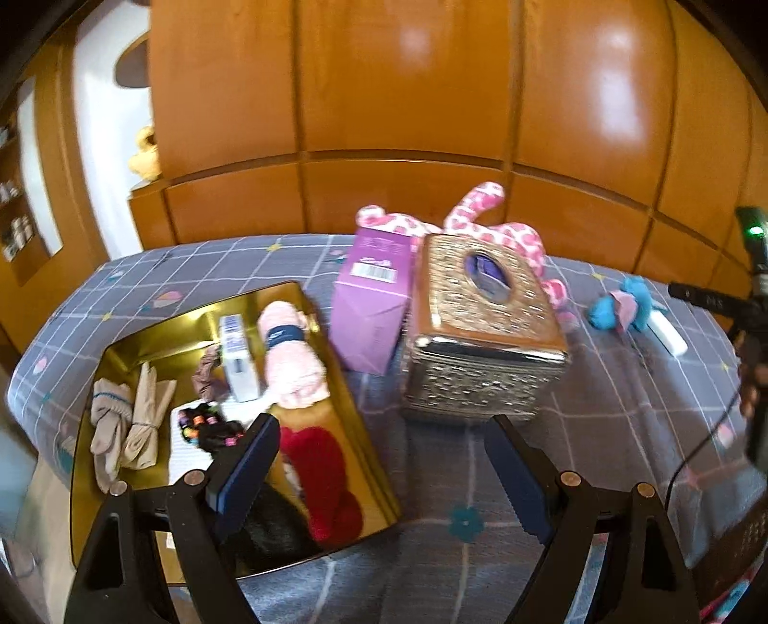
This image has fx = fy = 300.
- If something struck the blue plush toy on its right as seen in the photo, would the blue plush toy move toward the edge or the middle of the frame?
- The middle.
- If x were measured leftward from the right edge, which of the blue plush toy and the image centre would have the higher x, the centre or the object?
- The centre.
